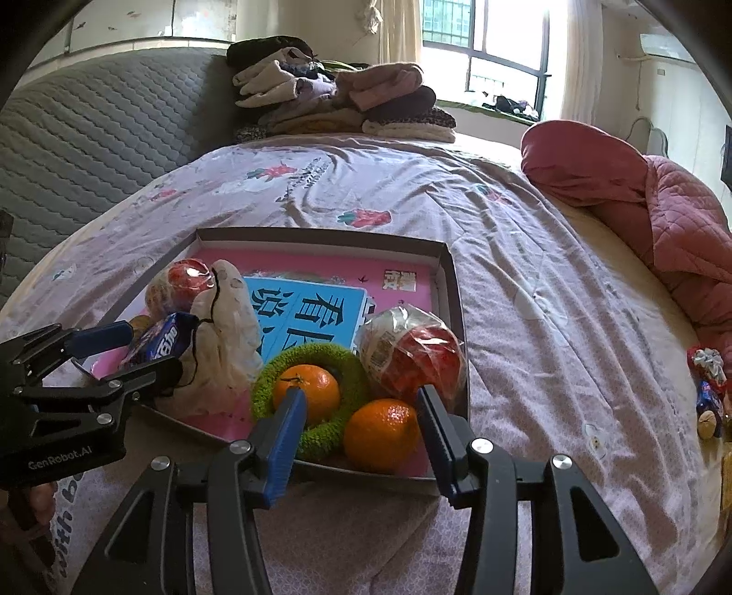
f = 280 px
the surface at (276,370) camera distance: 17 centimetres.
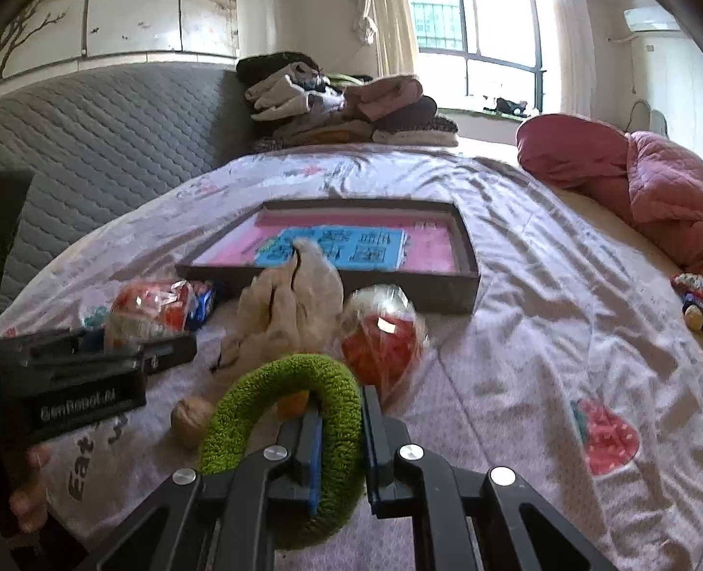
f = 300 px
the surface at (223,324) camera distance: 24 centimetres.
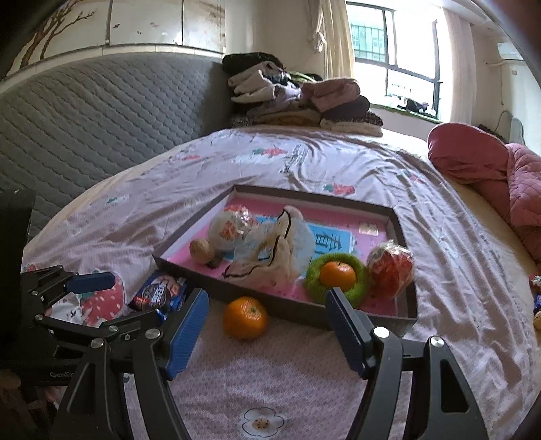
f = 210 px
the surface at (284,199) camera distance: 38 centimetres.
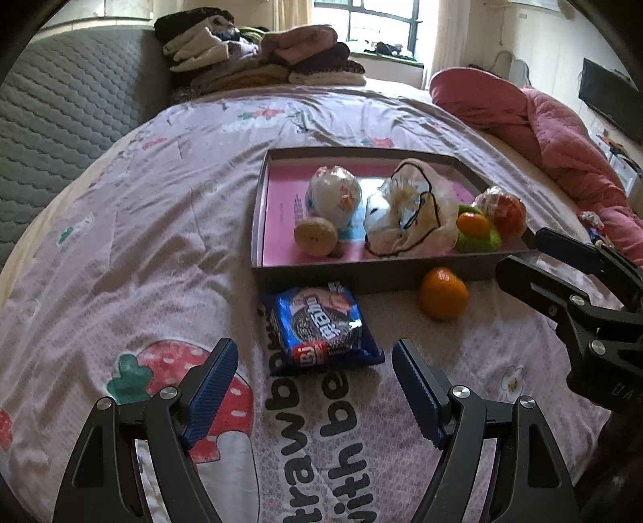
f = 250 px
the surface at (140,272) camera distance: 20 centimetres.
